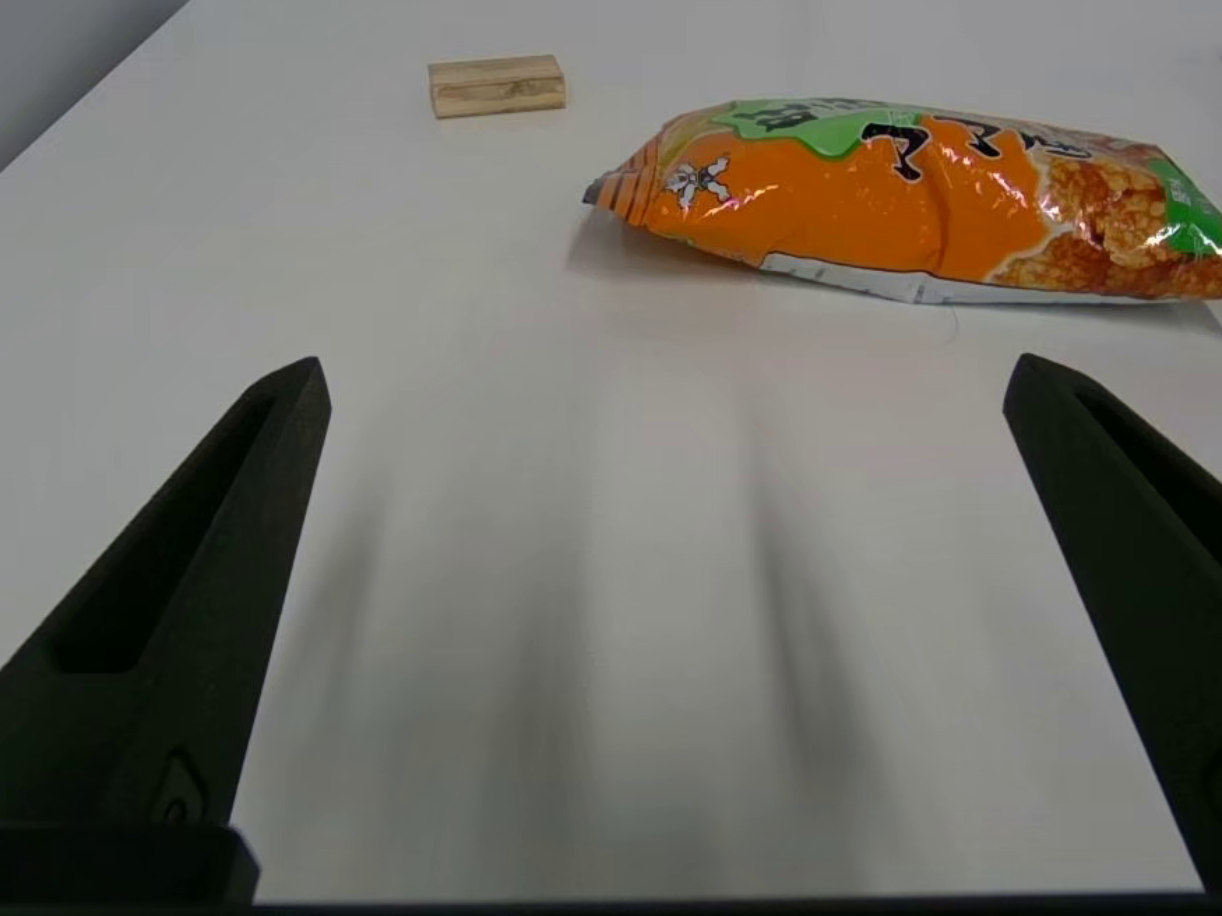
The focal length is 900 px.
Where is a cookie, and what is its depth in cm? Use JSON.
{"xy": [933, 205], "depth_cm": 28.5}
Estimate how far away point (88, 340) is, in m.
0.290
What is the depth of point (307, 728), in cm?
19.0
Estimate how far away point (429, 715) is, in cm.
19.2
